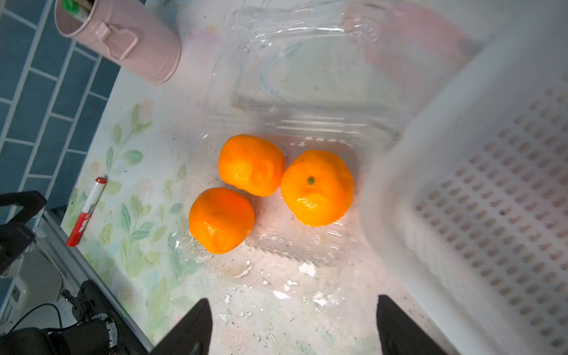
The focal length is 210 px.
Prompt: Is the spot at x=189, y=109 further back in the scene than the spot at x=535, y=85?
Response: yes

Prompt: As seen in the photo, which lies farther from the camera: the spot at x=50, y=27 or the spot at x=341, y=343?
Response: The more distant is the spot at x=50, y=27.

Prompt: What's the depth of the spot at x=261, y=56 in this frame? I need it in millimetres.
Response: 313 millimetres from the camera.

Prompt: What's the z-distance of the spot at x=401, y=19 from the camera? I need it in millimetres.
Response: I'd say 248 millimetres.

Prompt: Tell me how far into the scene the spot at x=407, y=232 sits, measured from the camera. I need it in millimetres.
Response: That's 220 millimetres.

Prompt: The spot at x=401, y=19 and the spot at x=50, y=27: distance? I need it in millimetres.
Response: 528 millimetres or so.

